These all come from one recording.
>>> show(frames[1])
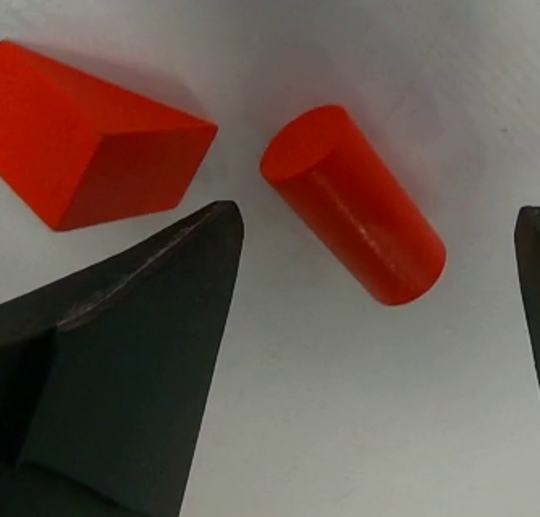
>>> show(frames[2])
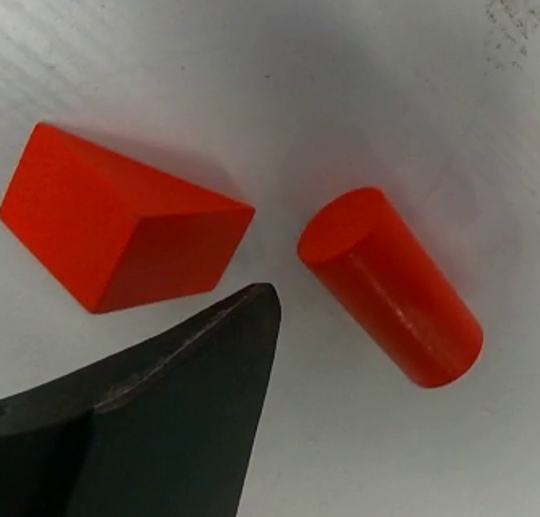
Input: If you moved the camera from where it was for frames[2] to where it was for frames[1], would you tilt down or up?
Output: down
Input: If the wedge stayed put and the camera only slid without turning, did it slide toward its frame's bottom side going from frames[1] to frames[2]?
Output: no
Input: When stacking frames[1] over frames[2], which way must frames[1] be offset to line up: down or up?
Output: down
